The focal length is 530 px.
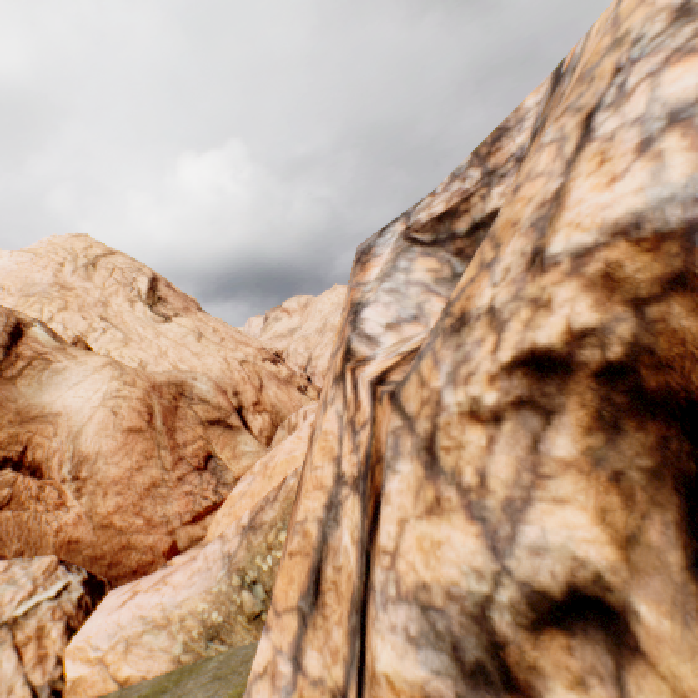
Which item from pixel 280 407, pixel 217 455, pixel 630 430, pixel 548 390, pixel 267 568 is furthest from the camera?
pixel 280 407

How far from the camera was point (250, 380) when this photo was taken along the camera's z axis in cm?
2521

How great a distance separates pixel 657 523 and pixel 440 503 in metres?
1.21

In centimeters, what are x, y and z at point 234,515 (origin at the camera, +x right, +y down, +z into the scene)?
(-389, 548, 1778)

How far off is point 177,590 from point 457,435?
1280 cm

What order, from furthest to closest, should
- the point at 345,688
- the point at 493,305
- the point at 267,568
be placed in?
the point at 267,568 > the point at 345,688 > the point at 493,305

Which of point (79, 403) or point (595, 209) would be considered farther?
point (79, 403)

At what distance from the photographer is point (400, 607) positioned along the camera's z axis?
12.0 feet

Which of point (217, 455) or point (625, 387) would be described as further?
point (217, 455)

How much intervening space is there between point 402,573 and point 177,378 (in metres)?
18.3

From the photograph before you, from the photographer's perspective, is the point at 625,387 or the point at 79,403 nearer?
the point at 625,387

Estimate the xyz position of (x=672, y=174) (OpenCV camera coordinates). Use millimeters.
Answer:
(1701, -942, 2982)

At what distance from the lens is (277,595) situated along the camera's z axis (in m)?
5.62

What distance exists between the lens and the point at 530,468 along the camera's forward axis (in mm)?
3274

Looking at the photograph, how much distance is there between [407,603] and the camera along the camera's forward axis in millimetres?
3628

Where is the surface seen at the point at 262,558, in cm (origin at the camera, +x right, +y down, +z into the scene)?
(-212, 495, 1288)

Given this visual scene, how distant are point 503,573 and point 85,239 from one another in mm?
29215

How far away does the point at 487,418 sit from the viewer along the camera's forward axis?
351 centimetres

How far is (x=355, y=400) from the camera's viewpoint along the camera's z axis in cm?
533

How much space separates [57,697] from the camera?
492 inches

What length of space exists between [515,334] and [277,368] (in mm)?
25634

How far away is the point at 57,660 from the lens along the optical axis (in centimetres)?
1298

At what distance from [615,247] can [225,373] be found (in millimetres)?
22653
